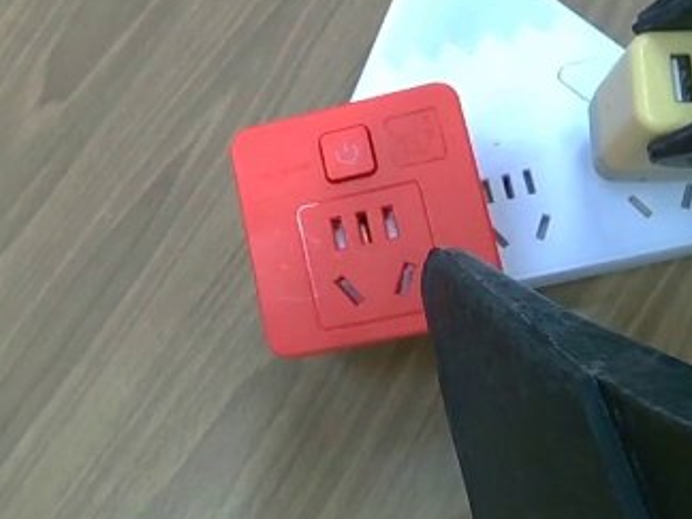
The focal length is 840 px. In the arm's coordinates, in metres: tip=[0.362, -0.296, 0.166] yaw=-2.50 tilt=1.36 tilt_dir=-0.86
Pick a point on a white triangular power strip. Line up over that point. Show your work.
White triangular power strip: at (470, 22)
Where the gripper would land: (279, 347)
Offset right in the image ~ 0.058 m
Offset up in the image ~ 0.109 m
Image right, in the arm's axes = (cos(yaw), sin(yaw)) = (cos(-2.50), sin(-2.50)) = (-0.801, -0.598)
Image up, in the arm's axes = (-sin(yaw), cos(yaw)) = (0.598, -0.801)
Move = offset right * image right + offset up * image up = 0.058 * (-0.801, -0.598) + 0.109 * (0.598, -0.801) = (0.019, -0.122) m
Target = tip + move = (0.362, -0.296) + (0.019, -0.122) = (0.381, -0.418) m
Distance to move = sqrt(0.019**2 + (-0.122)**2) = 0.123 m
Lined up before the move (within 0.02 m)? 0.123 >= 0.02, so no
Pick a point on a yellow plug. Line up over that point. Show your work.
Yellow plug: at (671, 80)
Where the gripper would land: (279, 347)
Offset right in the image ~ 0.097 m
Offset up in the image ~ 0.051 m
Image right, in the arm's axes = (cos(yaw), sin(yaw)) = (cos(-2.50), sin(-2.50)) = (-0.801, -0.598)
Image up, in the arm's axes = (-sin(yaw), cos(yaw)) = (0.598, -0.801)
Move = offset right * image right + offset up * image up = 0.097 * (-0.801, -0.598) + 0.051 * (0.598, -0.801) = (-0.047, -0.099) m
Target = tip + move = (0.362, -0.296) + (-0.047, -0.099) = (0.315, -0.395) m
Distance to move = sqrt((-0.047)**2 + (-0.099)**2) = 0.110 m
Lined up before the move (within 0.02 m)? 0.110 >= 0.02, so no
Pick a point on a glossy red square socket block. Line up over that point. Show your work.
Glossy red square socket block: at (353, 186)
Where the gripper would land: (279, 347)
Offset right in the image ~ 0.022 m
Offset up in the image ~ 0.036 m
Image right, in the arm's axes = (cos(yaw), sin(yaw)) = (cos(-2.50), sin(-2.50)) = (-0.801, -0.598)
Image up, in the arm's axes = (-sin(yaw), cos(yaw)) = (0.598, -0.801)
Move = offset right * image right + offset up * image up = 0.022 * (-0.801, -0.598) + 0.036 * (0.598, -0.801) = (0.004, -0.042) m
Target = tip + move = (0.362, -0.296) + (0.004, -0.042) = (0.366, -0.338) m
Distance to move = sqrt(0.004**2 + (-0.042)**2) = 0.042 m
Lined up before the move (within 0.02 m)? 0.042 >= 0.02, so no
